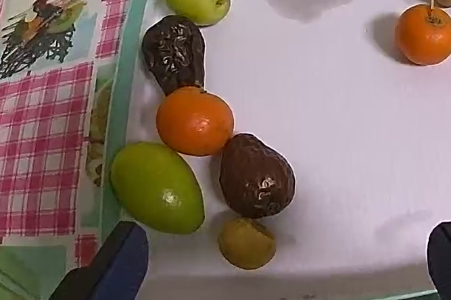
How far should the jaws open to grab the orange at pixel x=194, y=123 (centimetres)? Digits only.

3.9

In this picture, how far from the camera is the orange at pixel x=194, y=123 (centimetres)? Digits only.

19.8

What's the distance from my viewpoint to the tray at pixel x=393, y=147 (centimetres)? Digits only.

21.4

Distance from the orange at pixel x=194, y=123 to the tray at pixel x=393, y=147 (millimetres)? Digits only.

103

